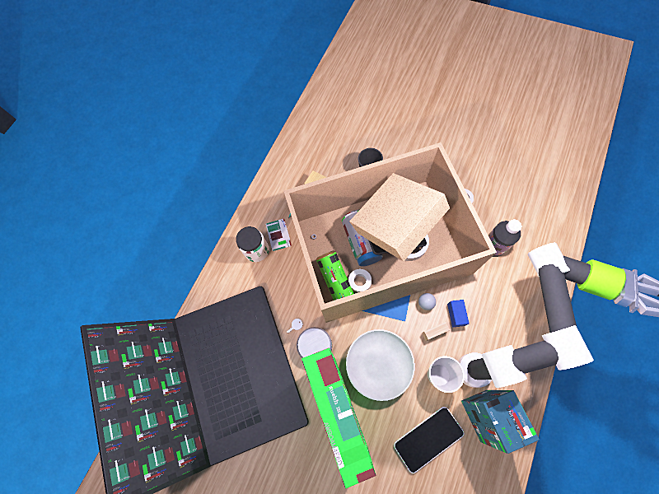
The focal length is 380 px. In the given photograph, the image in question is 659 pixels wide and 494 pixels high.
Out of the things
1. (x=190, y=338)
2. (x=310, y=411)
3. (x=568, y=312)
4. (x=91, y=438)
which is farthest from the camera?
(x=91, y=438)

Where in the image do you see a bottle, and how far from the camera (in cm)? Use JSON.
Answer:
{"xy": [505, 235], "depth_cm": 90.7}

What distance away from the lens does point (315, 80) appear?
4.059ft

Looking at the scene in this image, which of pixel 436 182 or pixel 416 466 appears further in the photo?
pixel 436 182

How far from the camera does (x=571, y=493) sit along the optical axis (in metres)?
1.341

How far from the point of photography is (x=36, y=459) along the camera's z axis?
1467 millimetres

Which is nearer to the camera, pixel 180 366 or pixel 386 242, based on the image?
pixel 386 242

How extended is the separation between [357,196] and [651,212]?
147.5 cm

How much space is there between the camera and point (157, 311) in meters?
1.641

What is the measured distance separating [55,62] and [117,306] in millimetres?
1522

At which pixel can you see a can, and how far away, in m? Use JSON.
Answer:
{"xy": [313, 342], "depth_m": 0.921}

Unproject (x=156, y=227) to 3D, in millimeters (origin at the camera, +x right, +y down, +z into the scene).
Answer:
(-798, -89, 1777)

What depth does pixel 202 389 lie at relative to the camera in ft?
3.015

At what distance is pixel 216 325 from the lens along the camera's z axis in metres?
0.969

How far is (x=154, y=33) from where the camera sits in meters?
2.202

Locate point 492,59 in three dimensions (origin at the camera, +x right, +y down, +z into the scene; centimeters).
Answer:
(52.0, -59.9, 122.9)

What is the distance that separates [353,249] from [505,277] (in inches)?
15.58

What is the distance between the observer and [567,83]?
3.879ft

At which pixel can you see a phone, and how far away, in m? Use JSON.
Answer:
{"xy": [428, 440], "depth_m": 0.861}

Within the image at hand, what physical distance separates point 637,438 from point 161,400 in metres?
1.616
